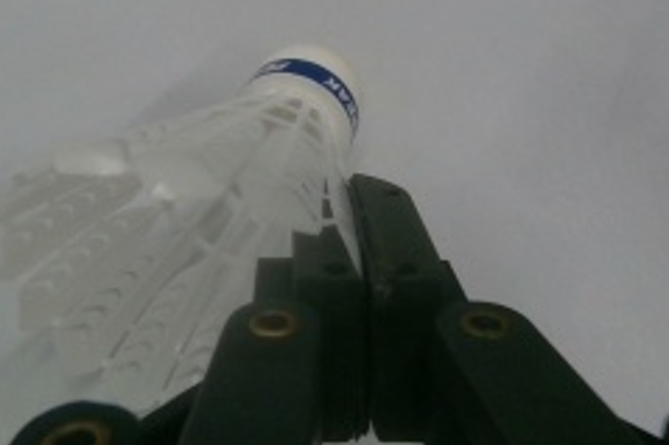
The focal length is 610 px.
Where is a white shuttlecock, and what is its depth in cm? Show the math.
Position in the image: (144, 225)
Opposite edges: (21, 321), (345, 169)
Apparent size = sqrt((345 - 21)**2 + (321 - 169)**2) = 358 px
Real size ~ 6.1 cm
Distance = focal length * real size / apparent size = 610 * 6.1 / 358 = 10.4 cm
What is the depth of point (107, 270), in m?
0.10
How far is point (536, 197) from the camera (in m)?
0.18
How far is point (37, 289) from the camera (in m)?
0.10
